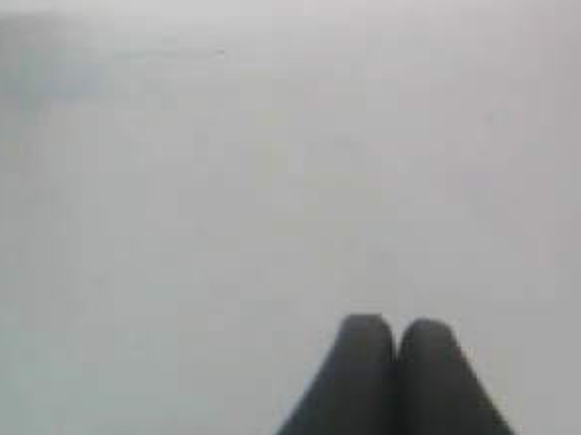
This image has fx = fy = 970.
At what distance from the camera does pixel (150, 298) appear in cm? Digits only. 37.3
I want to know how far pixel (150, 298) is from pixel (292, 394). Give it in cm. Digits only. 7.2
How far away from the viewer does pixel (414, 306) sit in cm? Digits only. 36.0
How far would I have to move to get from pixel (410, 36) to pixel (414, 306) in a straight line in cm? Digits only. 19.7
Compute the depth of pixel (268, 126) in camera coordinates. Give it in cm. Digits only. 45.1
depth of pixel (292, 394)
Give it in cm. Digits only. 33.4
